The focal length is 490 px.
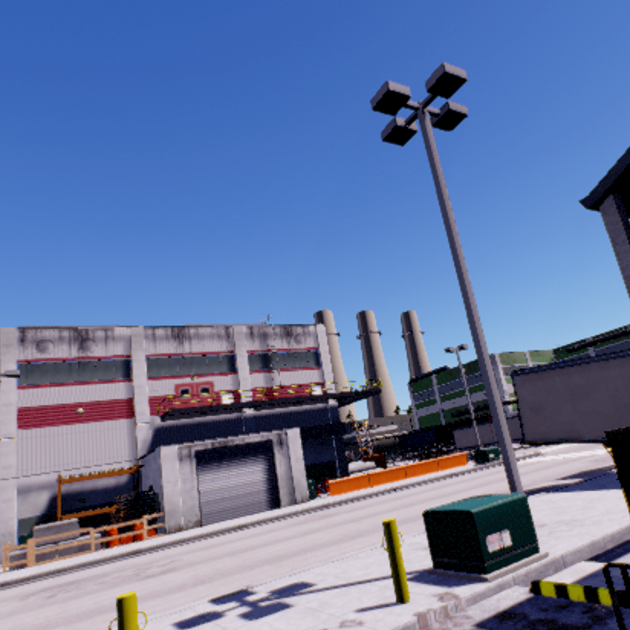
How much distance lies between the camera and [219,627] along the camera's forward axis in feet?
26.3

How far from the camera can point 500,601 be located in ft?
22.1

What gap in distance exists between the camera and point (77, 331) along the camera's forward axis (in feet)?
124

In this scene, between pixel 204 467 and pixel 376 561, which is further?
pixel 204 467

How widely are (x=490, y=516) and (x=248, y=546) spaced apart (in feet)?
44.3

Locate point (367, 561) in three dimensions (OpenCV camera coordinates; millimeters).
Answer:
(1194, 5427, 10533)

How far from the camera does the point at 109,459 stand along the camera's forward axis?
35.7 m

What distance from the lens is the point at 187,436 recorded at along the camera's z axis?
3840 cm

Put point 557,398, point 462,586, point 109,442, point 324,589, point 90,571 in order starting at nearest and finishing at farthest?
point 462,586 → point 324,589 → point 557,398 → point 90,571 → point 109,442

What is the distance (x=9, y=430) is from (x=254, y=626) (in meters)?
32.1

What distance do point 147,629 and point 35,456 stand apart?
29529 mm

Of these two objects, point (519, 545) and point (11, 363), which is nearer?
point (519, 545)

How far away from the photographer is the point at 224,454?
3148 centimetres

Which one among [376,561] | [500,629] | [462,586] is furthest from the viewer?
[376,561]

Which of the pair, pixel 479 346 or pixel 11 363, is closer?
pixel 479 346

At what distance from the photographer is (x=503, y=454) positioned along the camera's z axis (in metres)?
9.04

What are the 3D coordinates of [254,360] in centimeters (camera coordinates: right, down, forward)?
(-499, 400, 4302)

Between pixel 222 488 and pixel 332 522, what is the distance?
459 inches

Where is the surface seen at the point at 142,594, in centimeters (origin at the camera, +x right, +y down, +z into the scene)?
(-460, 763, 1375)

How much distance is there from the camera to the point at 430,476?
34.0 m

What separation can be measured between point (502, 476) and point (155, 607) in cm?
2058

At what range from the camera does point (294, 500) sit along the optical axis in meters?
32.1

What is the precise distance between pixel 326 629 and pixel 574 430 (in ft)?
42.1
